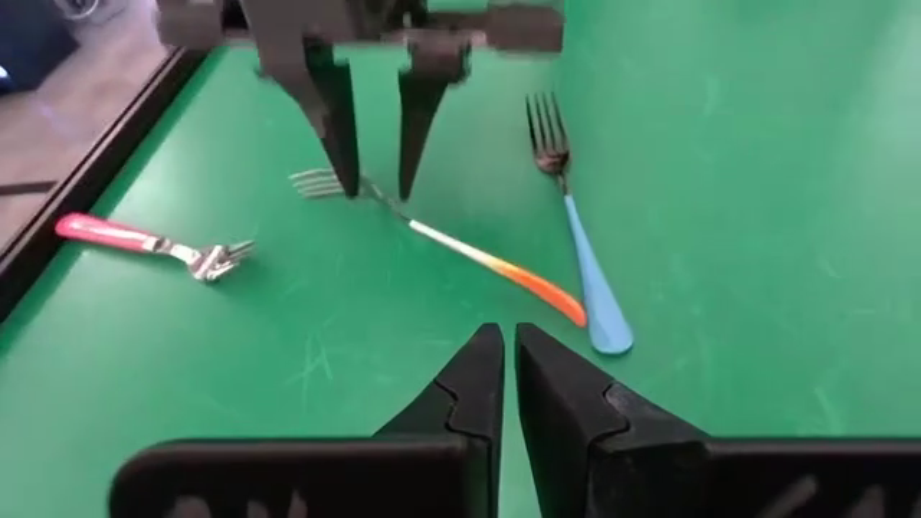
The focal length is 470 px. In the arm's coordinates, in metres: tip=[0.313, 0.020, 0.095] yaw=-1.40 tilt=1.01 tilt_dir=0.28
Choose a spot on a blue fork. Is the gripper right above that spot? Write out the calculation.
Blue fork: at (583, 245)
Going straight down, the gripper lands at: (536, 459)
Gap right in the image ≈ 0.035 m
Gap up in the image ≈ 0.103 m
Image right, in the arm's axes = (cos(yaw), sin(yaw)) = (cos(-1.40), sin(-1.40)) = (0.170, -0.985)
Image up, in the arm's axes = (-sin(yaw), cos(yaw)) = (0.985, 0.170)
Move = gap right × image right + gap up × image up = 0.035 × (0.170, -0.985) + 0.103 × (0.985, 0.170) = (0.107, -0.017) m
Target = tip + move = (0.313, 0.020) + (0.107, -0.017) = (0.420, 0.003) m
Distance to move = √(0.107² + (-0.017)²) = 0.108 m
Lined up (within 0.02 m)? 0.108 ≥ 0.02, so no
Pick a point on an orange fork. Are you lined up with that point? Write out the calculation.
Orange fork: at (461, 252)
Going straight down, the gripper lands at: (536, 459)
Gap right in the image ≈ -0.030 m
Gap up in the image ≈ 0.110 m
Image right, in the arm's axes = (cos(yaw), sin(yaw)) = (cos(-1.40), sin(-1.40)) = (0.170, -0.985)
Image up, in the arm's axes = (-sin(yaw), cos(yaw)) = (0.985, 0.170)
Move = gap right × image right + gap up × image up = -0.030 × (0.170, -0.985) + 0.110 × (0.985, 0.170) = (0.103, 0.048) m
Target = tip + move = (0.313, 0.020) + (0.103, 0.048) = (0.416, 0.068) m
Distance to move = √(0.103² + 0.048²) = 0.114 m
Lined up (within 0.02 m)? 0.114 ≥ 0.02, so no
